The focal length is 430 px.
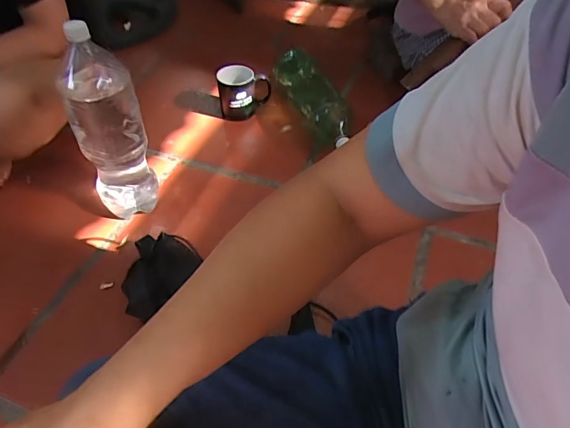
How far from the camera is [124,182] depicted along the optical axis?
72.8cm

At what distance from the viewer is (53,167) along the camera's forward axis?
2.712 ft

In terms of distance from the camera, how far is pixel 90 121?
619 millimetres

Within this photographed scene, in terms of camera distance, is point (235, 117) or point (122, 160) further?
point (235, 117)

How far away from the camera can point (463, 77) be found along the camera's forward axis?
228 mm

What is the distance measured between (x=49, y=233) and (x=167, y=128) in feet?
1.11

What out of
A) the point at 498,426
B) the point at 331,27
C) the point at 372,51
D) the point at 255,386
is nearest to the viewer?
the point at 498,426

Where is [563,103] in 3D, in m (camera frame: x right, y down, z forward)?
(0.117, -0.047, 0.180)

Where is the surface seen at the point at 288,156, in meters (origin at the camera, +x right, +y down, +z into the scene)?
(0.008, -0.123, 0.913)

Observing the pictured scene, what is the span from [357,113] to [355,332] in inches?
23.59

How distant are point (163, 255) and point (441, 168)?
492mm

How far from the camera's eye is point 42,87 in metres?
0.69

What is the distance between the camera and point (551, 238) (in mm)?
204

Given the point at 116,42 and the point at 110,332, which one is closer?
the point at 110,332

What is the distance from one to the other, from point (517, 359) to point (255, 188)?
0.62 metres

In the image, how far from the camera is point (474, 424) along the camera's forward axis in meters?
0.28

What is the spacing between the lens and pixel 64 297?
2.184 feet

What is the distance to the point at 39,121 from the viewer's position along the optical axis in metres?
0.70

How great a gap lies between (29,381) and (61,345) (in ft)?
0.18

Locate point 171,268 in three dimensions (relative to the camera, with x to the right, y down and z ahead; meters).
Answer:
(-0.171, 0.081, 0.640)

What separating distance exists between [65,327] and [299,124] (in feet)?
1.89

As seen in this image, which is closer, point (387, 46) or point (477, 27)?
point (477, 27)

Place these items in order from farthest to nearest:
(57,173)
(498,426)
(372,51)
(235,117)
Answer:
(372,51) > (235,117) > (57,173) > (498,426)
